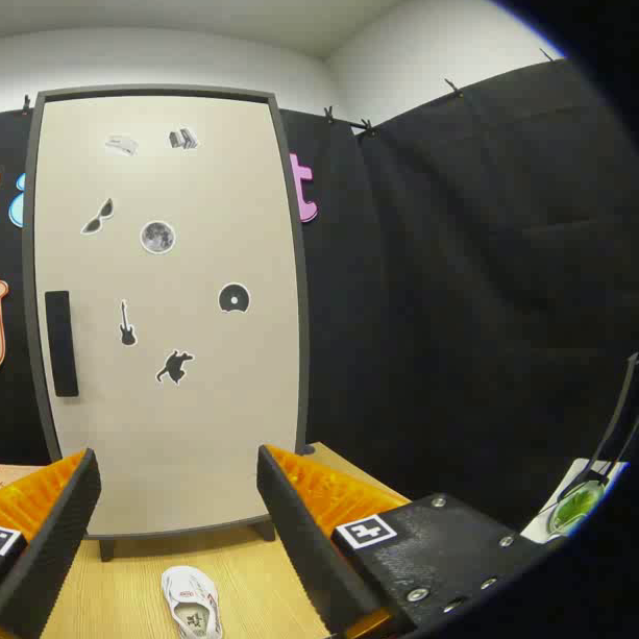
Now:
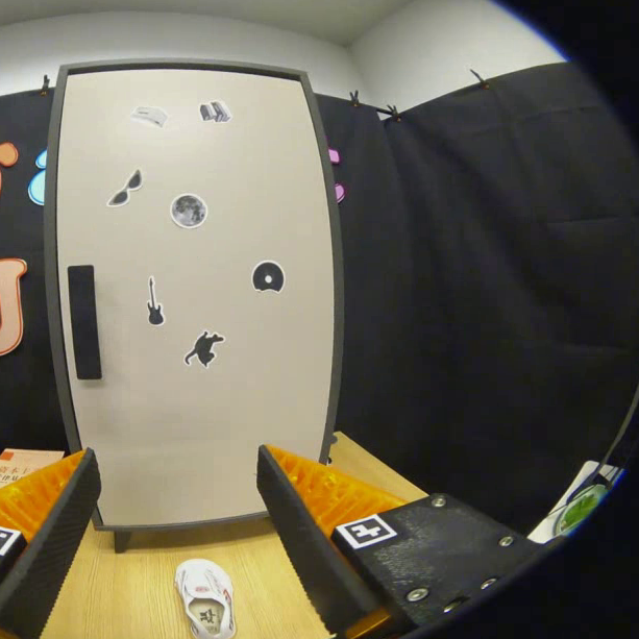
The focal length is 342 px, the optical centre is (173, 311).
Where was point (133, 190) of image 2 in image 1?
[106, 218]
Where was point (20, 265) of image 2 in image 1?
[1, 286]
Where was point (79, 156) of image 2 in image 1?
[54, 184]
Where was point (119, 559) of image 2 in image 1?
[105, 567]
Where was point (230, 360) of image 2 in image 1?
[200, 377]
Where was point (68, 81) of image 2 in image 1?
[45, 108]
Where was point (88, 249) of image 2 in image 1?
[63, 275]
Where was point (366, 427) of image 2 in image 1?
[340, 438]
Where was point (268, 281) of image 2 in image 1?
[234, 302]
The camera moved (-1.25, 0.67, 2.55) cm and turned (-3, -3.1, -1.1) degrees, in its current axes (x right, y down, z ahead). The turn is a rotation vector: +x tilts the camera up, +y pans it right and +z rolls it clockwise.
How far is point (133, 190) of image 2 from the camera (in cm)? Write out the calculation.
In image 1: (106, 218)
Lens distortion: too large to triangulate
Estimated depth ~ 36.9 cm
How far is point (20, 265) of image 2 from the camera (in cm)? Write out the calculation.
In image 1: (1, 286)
Lens distortion: too large to triangulate
Estimated depth ~ 89.4 cm
